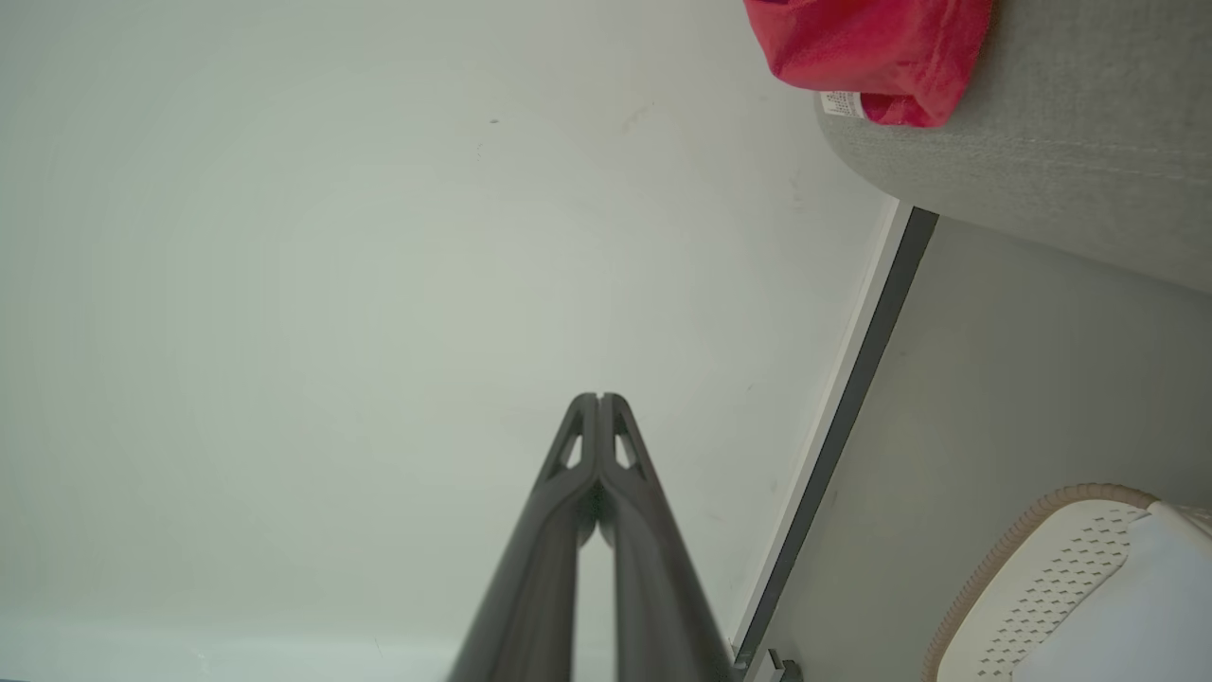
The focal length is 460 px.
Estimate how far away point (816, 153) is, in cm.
57.2
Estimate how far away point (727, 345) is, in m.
0.694
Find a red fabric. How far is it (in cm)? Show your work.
Pixel: (890, 50)
Opposite edges: (768, 63), (974, 63)
Size in pixels = 974 − 768 = 206 px
Actual size ≈ 8.8 cm
Depth = focal length × actual size / size in pixels = 460 × 8.8 / 206 = 19.7 cm
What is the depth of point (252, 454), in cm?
73.7
